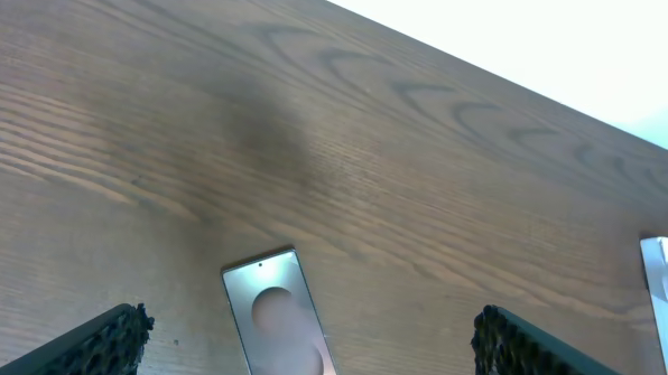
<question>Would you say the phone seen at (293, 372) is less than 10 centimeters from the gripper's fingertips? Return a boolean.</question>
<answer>False</answer>
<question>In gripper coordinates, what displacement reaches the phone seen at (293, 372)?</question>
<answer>1.7 centimeters left / 21.8 centimeters down / 15.8 centimeters forward</answer>
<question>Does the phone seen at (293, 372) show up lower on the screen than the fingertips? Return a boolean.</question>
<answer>True</answer>
